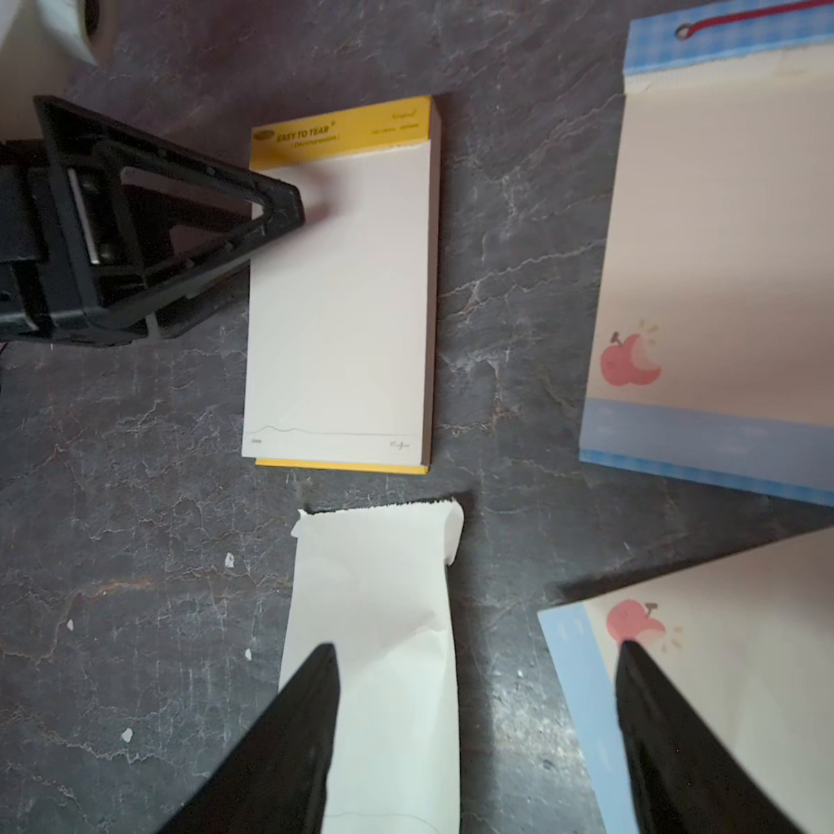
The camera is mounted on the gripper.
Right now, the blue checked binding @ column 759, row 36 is 20.0 centimeters from the gripper tips.
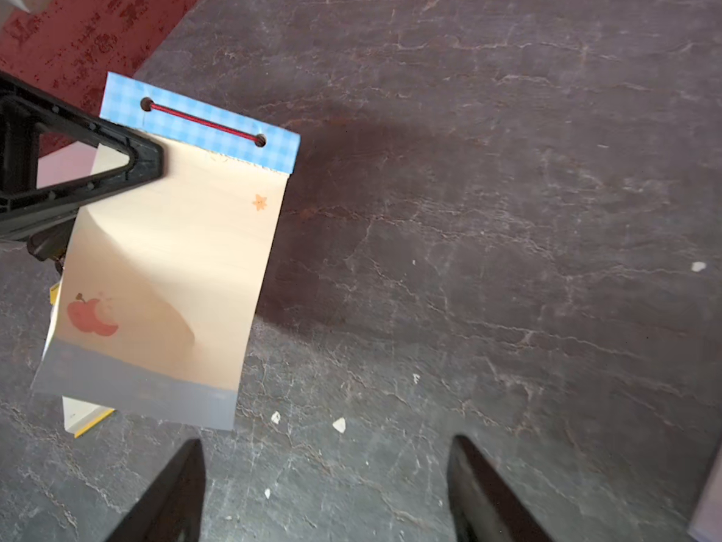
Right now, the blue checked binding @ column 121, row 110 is 16.3 centimeters from the gripper tips.
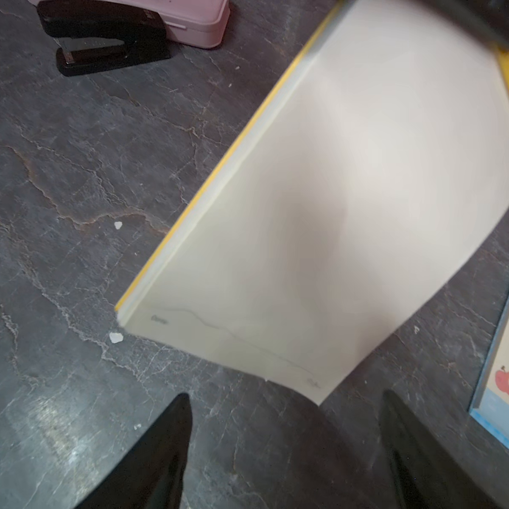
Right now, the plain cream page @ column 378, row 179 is 7.6 centimeters from the gripper tips.
